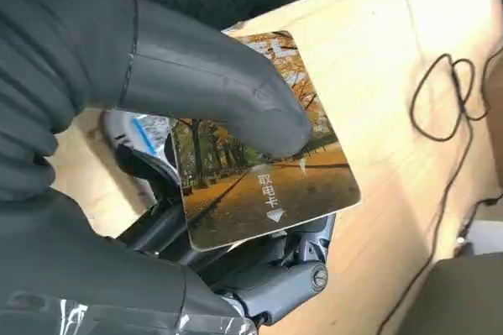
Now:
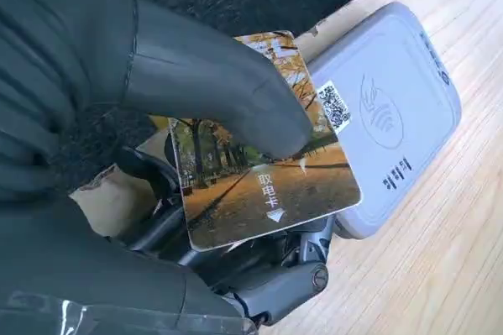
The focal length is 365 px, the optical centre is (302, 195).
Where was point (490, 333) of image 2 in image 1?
[303, 323]
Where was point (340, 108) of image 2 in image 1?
hidden
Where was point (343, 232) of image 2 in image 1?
hidden
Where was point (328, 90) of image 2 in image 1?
hidden
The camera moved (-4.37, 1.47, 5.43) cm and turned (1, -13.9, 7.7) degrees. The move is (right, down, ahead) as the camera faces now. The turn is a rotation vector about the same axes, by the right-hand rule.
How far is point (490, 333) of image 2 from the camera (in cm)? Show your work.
Match in image 1: (303, 323)
Lens distortion: small
Without the rotation = (303, 323) rotated by (-1, 13.9, -7.7) degrees = (412, 328)
Shift in x = 412 - 490 = -78 px
Pixels from centre = 412 - 302 = 110 px
Depth = (focal length · move right - pixels from centre · move ahead) / shift = (365 · (-4.37) - 110 · 5.43) / (-78) = (-1595.05 - 597.3) / (-78) = -2192.35 / (-78) = 28.1 cm
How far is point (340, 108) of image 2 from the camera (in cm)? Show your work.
Match in image 1: hidden, so can't triangulate
Depth ≈ 17.7 cm
